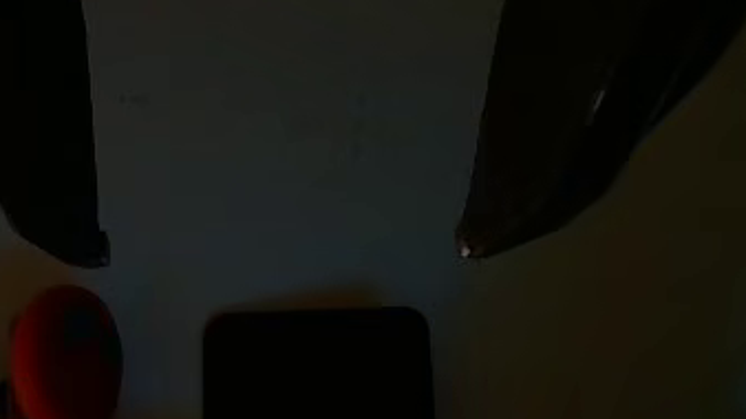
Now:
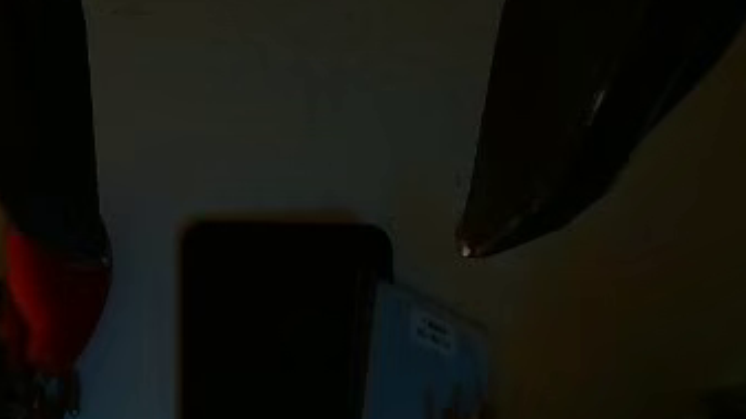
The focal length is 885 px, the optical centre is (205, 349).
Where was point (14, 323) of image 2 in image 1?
out of view
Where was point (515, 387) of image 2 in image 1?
out of view
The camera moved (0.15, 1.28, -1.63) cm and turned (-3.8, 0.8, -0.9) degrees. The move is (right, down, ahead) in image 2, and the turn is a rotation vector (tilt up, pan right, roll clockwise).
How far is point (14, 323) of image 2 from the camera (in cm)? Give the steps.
In image 1: out of view, so can't triangulate
Depth ≈ 25.6 cm
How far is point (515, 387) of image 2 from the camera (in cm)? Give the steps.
In image 1: out of view, so can't triangulate
Depth ≈ 30.6 cm
